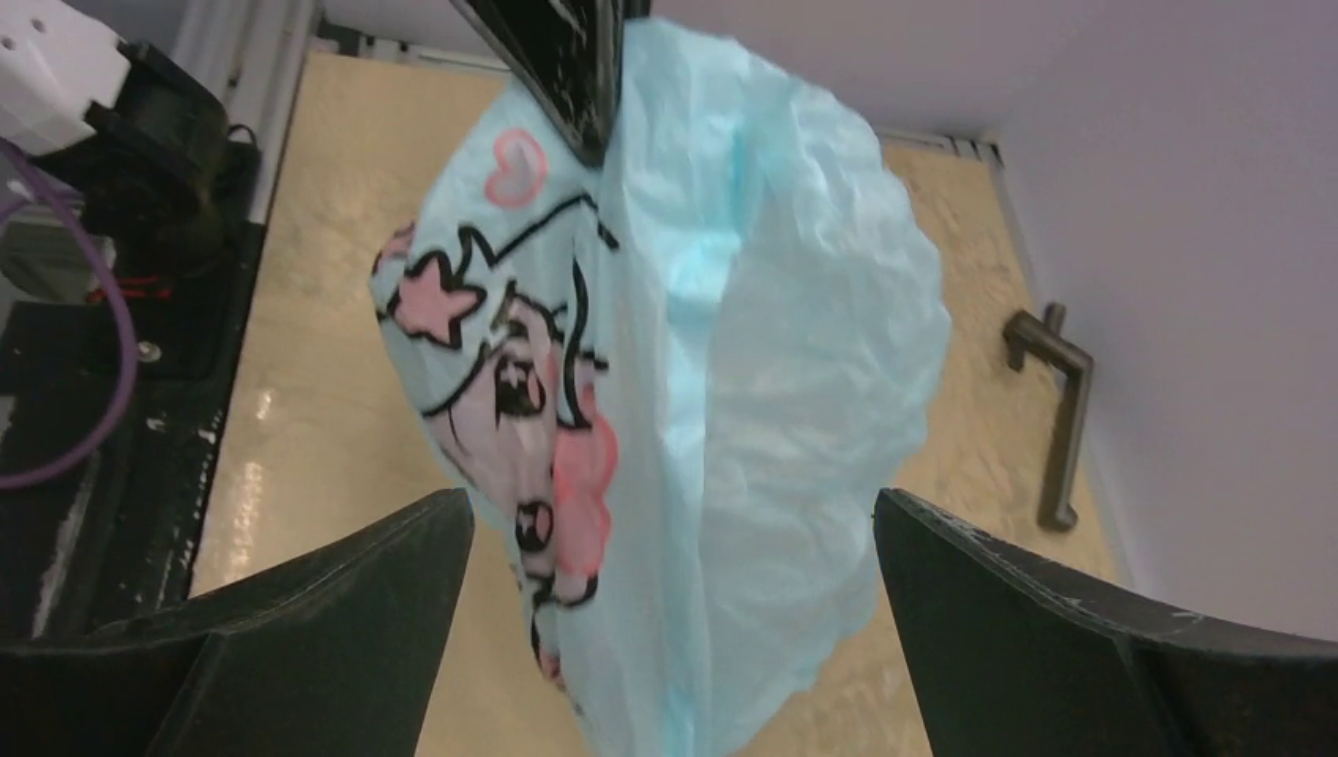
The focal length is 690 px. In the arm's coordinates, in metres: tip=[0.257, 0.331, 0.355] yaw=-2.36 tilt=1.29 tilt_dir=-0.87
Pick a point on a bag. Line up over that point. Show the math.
Bag: pixel (661, 316)
Spot straight below the gripper: (530, 655)
Error right in the picture ≈ -0.001 m
Error up in the picture ≈ 0.053 m
Picture right, in the arm's axes = (cos(yaw), sin(yaw)) = (cos(-2.36), sin(-2.36)) = (-0.710, -0.704)
Picture up, in the arm's axes = (-sin(yaw), cos(yaw)) = (0.704, -0.710)
Move = error right · picture right + error up · picture up = -0.001 · (-0.710, -0.704) + 0.053 · (0.704, -0.710) = (0.038, -0.037) m
Goal = tip + move = (0.257, 0.331) + (0.038, -0.037) = (0.295, 0.294) m
Length of the move = √(0.038² + (-0.037)²) = 0.053 m
Lined up before the move (within 0.02 m)? 0.053 ≥ 0.02, so no
